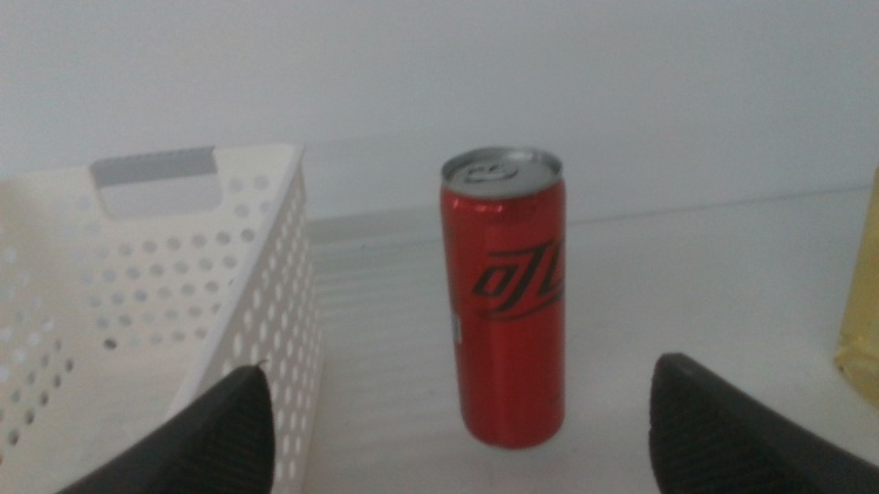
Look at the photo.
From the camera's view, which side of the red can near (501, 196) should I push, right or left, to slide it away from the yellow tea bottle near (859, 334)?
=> right
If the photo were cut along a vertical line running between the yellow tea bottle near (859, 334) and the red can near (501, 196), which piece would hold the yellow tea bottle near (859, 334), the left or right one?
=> right
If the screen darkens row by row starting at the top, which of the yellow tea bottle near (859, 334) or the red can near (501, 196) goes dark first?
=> the red can
